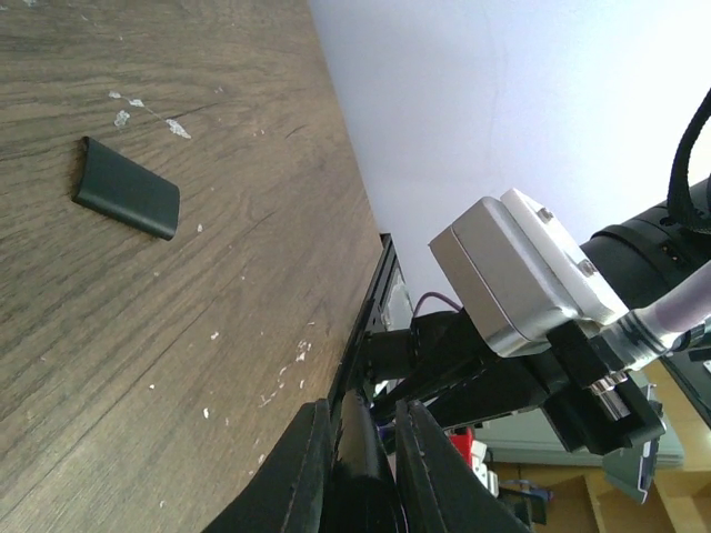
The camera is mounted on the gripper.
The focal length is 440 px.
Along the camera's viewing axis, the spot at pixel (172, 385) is 10.3 inches out.
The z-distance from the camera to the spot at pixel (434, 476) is 2.5 inches.
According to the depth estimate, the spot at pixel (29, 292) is 7.6 inches from the camera.
